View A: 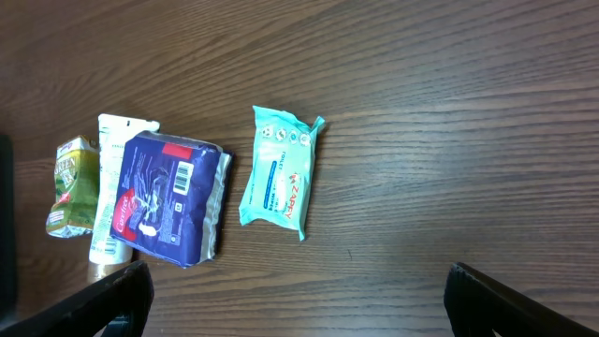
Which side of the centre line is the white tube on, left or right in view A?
Left
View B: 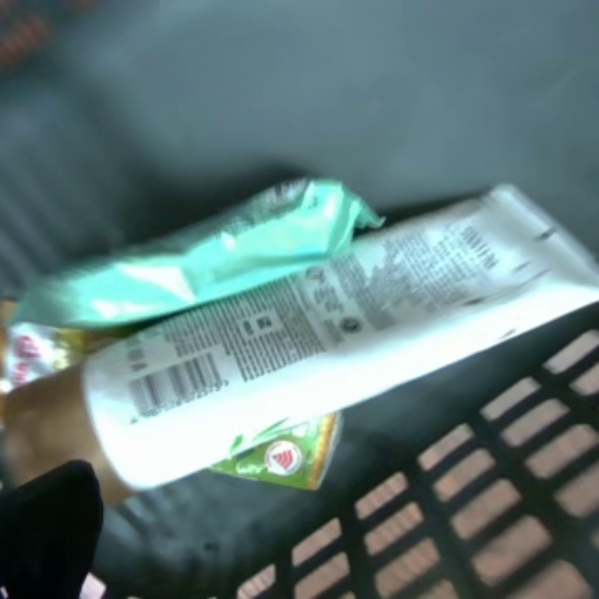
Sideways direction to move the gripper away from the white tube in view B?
Left
